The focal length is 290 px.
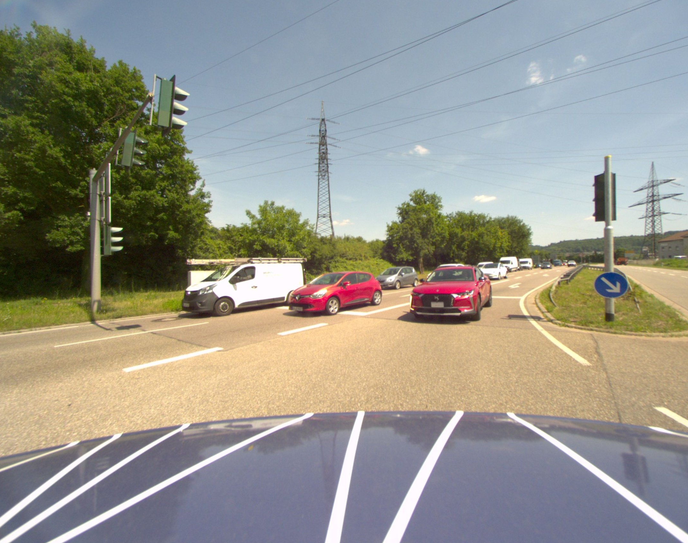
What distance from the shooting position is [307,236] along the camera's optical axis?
1097 inches

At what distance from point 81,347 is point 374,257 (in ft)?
137

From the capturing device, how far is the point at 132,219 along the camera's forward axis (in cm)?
1710

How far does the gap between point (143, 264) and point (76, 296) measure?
5369 millimetres

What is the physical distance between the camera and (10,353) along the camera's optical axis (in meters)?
7.38

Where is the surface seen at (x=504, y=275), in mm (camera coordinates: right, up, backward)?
(15580, -390, -27174)

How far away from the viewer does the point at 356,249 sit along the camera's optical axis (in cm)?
4474

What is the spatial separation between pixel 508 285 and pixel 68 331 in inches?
884

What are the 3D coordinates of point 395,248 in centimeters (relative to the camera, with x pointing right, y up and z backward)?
(894, 402, -4952)

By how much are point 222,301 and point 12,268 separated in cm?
1777

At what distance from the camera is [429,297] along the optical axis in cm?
825

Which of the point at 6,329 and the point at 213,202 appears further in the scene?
the point at 213,202

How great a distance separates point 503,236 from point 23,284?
6257 cm

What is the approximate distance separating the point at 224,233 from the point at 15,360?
24.5 m

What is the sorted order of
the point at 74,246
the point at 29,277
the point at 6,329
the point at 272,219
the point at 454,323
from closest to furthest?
the point at 454,323, the point at 6,329, the point at 74,246, the point at 29,277, the point at 272,219

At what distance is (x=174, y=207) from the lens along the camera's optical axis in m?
20.4

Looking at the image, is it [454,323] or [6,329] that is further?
[6,329]

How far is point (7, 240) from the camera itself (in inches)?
745

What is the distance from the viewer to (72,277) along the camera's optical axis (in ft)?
69.2

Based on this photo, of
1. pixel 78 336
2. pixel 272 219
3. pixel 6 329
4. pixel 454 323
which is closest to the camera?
pixel 454 323

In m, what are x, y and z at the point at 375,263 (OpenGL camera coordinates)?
(4.92, 1.27, -44.16)

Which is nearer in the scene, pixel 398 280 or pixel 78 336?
pixel 78 336

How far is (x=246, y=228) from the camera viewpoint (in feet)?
89.5
